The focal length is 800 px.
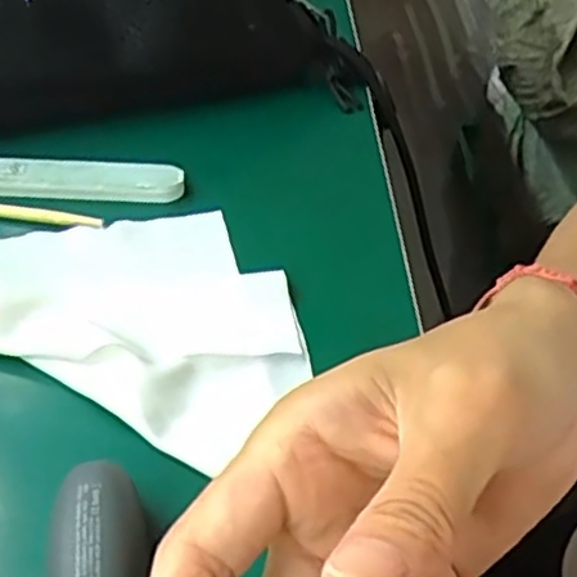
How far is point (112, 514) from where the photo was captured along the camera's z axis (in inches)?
8.02

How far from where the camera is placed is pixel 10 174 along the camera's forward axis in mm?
367

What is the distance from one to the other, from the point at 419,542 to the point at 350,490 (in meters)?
0.033

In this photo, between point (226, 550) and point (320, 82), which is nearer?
point (226, 550)

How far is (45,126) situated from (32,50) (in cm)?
3.3

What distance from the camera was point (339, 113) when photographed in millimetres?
427

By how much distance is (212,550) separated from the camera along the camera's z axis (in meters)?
0.168

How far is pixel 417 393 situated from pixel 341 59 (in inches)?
11.81

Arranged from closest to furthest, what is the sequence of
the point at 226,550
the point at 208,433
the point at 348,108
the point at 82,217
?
the point at 226,550, the point at 208,433, the point at 82,217, the point at 348,108

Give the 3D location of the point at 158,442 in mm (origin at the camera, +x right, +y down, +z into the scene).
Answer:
(-43, 51, 258)

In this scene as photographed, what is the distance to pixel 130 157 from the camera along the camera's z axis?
37.4 centimetres

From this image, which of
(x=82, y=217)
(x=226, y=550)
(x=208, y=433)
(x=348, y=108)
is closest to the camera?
(x=226, y=550)

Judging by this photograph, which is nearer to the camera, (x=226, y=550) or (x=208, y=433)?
(x=226, y=550)

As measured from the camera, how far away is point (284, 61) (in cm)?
43.9

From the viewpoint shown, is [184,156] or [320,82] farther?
[320,82]

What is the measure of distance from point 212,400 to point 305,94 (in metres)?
0.216

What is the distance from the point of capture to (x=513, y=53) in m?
1.236

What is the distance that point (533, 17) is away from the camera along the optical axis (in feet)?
4.061

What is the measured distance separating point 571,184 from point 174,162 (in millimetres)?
1139

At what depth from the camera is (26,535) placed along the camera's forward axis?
0.743ft

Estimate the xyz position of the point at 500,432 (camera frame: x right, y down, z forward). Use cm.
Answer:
(4.5, 3.1, 16.9)

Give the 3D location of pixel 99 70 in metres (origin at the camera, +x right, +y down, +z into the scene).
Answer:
(-0.090, -0.101, 0.402)

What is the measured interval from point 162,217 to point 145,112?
8.6 cm
